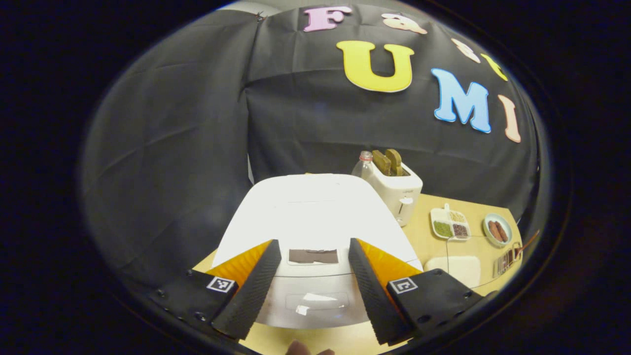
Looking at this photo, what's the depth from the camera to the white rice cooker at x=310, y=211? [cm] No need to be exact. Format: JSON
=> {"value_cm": 23}
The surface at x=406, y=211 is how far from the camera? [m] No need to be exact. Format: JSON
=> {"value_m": 0.38}
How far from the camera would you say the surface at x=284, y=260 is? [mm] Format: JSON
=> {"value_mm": 153}
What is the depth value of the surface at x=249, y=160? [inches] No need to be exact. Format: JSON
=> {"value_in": 34}
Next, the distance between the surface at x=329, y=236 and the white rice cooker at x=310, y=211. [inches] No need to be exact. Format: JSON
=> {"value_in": 2}
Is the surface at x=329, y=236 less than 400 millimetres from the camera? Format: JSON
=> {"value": true}
